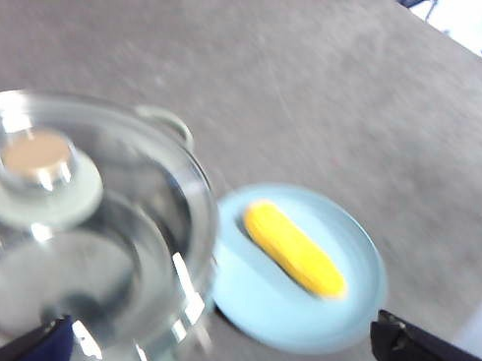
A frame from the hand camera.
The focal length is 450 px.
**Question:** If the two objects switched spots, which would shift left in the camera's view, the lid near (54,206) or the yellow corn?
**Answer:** the yellow corn

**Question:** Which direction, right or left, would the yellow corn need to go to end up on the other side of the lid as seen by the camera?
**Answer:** left

